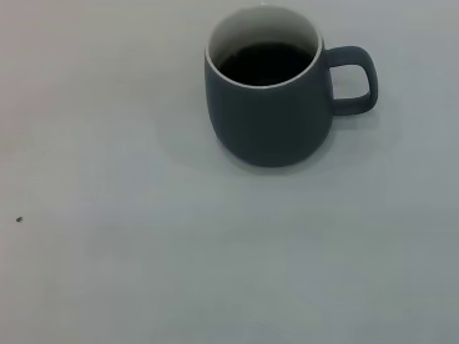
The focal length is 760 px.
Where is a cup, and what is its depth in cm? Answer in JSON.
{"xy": [271, 120], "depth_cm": 53.5}
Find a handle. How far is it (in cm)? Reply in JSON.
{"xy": [346, 55], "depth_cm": 55.1}
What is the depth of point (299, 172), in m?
0.58
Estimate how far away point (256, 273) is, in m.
0.54
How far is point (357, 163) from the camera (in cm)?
58.3
